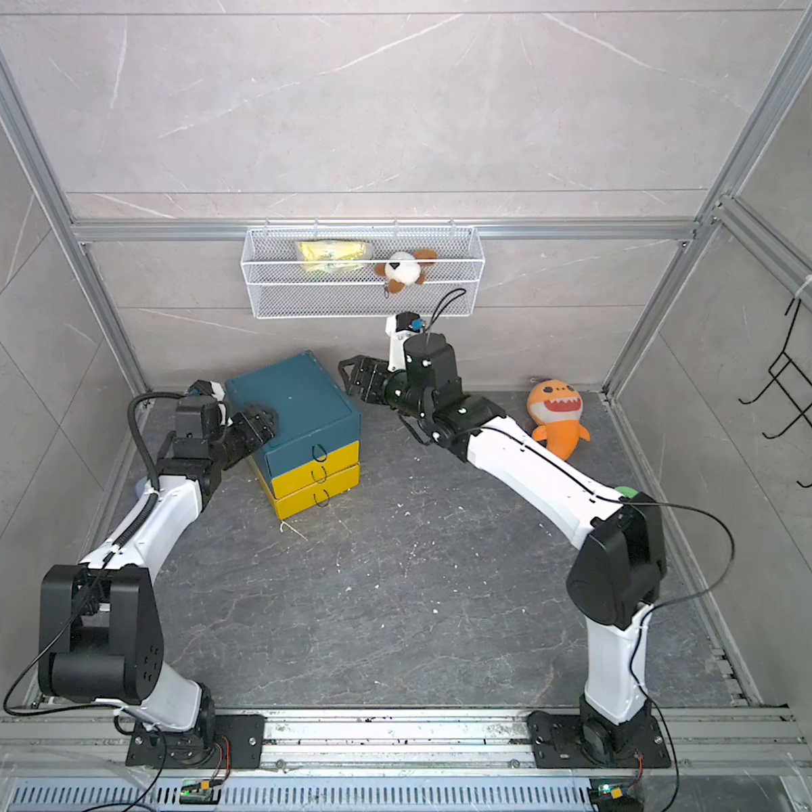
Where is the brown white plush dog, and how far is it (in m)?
(401, 270), 0.872 m
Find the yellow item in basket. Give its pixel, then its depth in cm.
(315, 256), 85.5 cm
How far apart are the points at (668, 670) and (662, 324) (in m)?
0.71
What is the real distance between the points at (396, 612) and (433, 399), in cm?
42.8
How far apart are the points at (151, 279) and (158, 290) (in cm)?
3.1
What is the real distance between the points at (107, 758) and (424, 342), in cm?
76.5
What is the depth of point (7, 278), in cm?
80.4
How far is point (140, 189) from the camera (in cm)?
89.5
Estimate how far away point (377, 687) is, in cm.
80.4
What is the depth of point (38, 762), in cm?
74.2
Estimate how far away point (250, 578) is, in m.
0.92
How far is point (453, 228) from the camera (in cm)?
91.7
